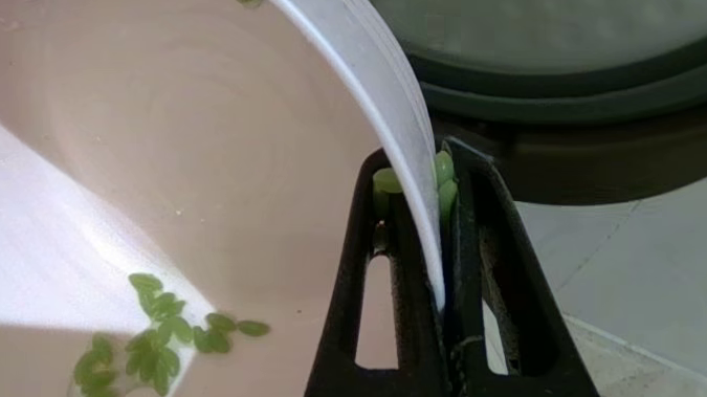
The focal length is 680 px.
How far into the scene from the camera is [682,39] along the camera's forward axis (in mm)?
200

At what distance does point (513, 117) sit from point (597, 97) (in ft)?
0.096

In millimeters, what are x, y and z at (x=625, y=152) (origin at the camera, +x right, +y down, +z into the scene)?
(90, -15, 222)

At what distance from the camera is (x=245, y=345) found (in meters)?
0.201

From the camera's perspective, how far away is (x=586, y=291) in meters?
0.451

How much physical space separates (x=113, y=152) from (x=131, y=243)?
0.029 meters

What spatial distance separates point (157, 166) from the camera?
0.639ft

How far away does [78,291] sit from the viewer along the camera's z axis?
198 mm

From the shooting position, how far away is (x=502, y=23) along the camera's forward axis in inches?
8.71

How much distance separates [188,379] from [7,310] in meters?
0.053

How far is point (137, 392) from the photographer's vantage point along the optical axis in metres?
0.194

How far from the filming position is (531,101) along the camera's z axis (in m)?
0.233

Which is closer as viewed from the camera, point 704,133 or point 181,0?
point 181,0

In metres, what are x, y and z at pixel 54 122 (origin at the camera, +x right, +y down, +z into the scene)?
(-0.083, -0.021, 0.188)
